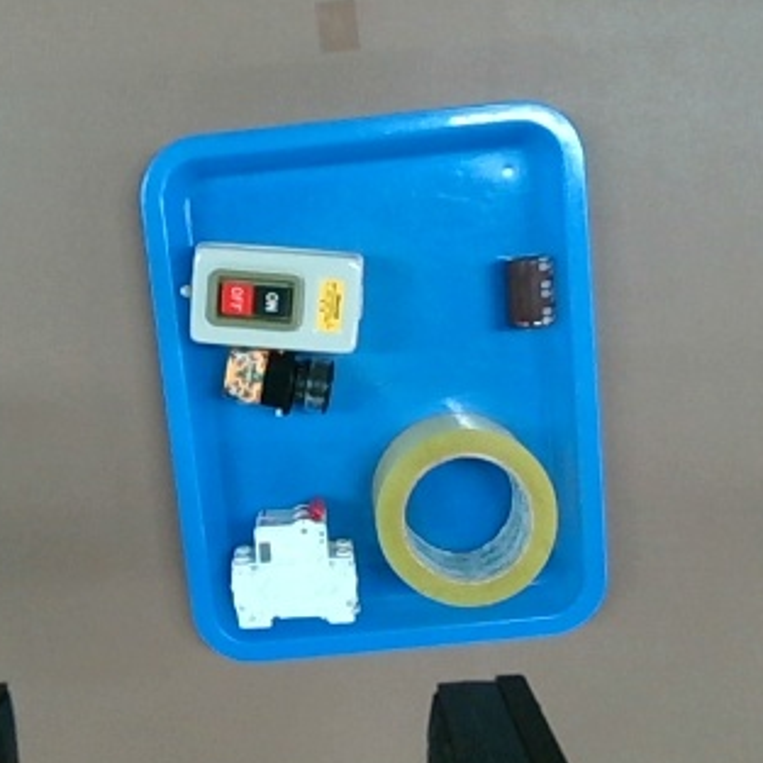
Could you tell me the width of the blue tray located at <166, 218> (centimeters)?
Around 26.5 centimeters.
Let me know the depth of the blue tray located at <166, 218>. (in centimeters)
Around 56.8 centimeters.
